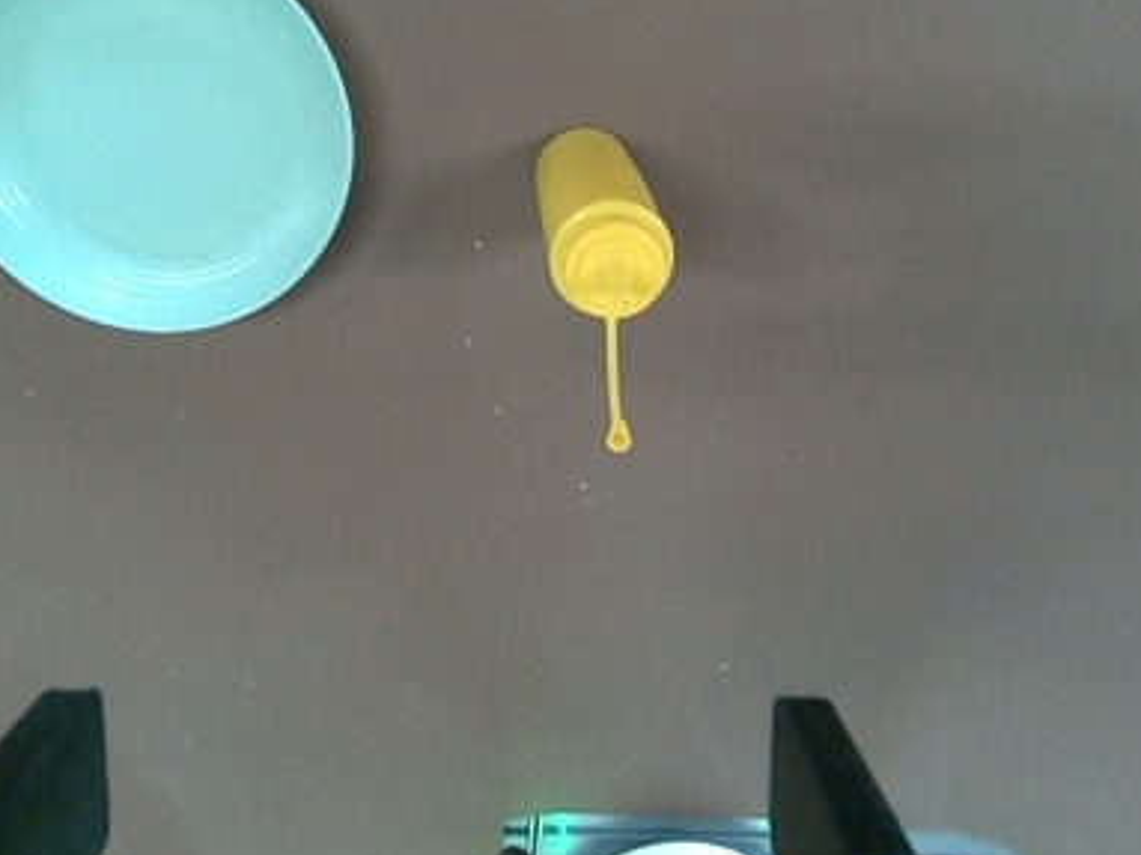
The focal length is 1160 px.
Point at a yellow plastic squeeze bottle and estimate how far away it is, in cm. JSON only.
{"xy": [609, 239], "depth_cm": 43.4}
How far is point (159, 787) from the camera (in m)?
0.722
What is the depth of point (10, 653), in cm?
68.2
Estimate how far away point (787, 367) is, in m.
0.616
